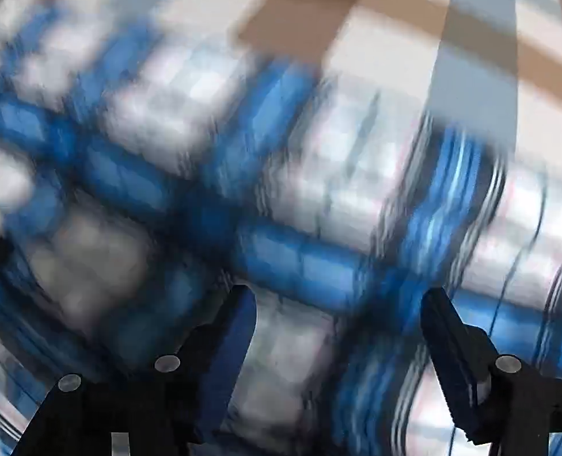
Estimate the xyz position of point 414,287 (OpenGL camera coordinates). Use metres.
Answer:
(0.055, -0.026, -0.140)

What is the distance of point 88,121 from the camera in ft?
0.533

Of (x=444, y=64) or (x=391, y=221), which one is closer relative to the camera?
(x=391, y=221)

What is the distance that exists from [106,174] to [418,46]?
194 millimetres

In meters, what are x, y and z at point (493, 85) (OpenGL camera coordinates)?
(0.133, 0.091, -0.184)

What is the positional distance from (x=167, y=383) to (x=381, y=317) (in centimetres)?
9.5

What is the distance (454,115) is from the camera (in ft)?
0.575

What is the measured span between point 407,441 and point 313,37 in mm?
215

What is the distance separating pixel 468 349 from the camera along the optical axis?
7.4 cm

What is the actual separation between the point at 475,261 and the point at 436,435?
0.264ft

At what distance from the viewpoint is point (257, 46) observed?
184 millimetres

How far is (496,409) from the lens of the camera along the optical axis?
0.194 feet

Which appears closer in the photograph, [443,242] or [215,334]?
[215,334]

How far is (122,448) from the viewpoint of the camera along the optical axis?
0.381 feet

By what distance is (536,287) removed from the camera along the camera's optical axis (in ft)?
0.448

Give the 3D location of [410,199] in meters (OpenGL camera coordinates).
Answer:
(0.057, 0.012, -0.151)

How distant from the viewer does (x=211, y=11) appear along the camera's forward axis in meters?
0.194

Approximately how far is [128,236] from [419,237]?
126mm

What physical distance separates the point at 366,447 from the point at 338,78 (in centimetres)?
18.0

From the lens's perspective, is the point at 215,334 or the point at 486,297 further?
the point at 486,297

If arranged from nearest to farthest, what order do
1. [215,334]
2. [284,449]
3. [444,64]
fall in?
[215,334] < [284,449] < [444,64]

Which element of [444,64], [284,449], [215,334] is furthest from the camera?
[444,64]

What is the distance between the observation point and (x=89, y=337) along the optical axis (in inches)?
5.21
